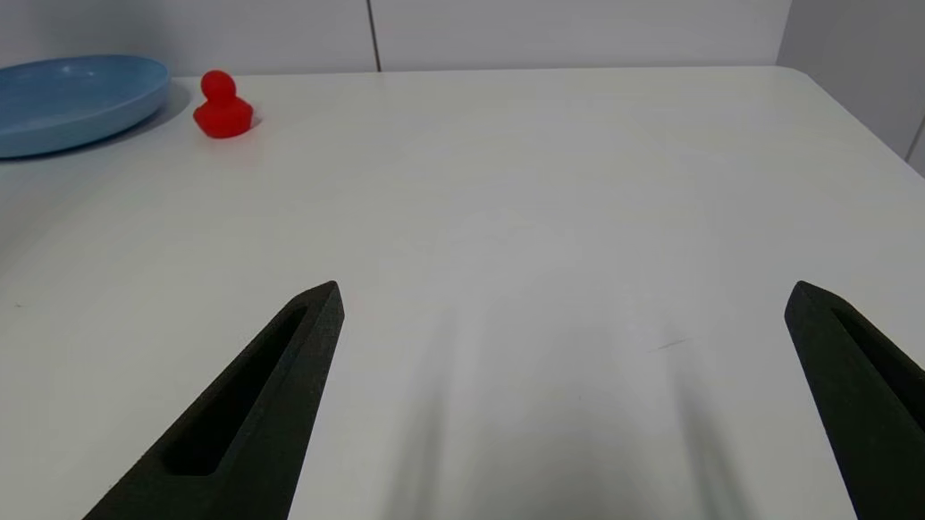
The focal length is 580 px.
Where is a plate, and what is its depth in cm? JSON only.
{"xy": [43, 103], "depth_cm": 50.5}
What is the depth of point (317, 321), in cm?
11.6
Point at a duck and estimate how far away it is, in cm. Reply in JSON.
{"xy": [223, 108], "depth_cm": 44.4}
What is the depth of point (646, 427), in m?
0.235
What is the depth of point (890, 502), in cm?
9.2
